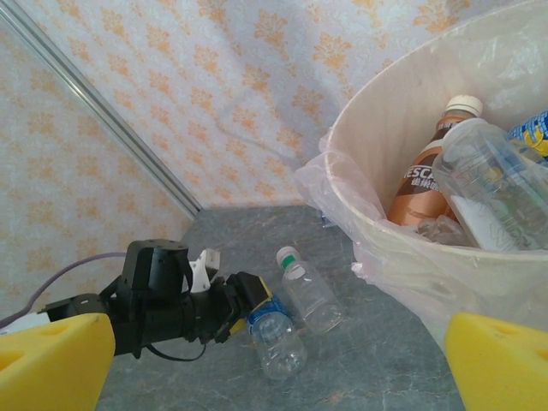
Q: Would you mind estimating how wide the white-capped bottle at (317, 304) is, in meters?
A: 0.057m
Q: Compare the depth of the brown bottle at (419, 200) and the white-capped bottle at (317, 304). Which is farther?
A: the white-capped bottle
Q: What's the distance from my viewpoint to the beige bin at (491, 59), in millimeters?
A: 306mm
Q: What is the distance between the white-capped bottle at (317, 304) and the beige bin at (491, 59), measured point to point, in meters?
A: 0.352m
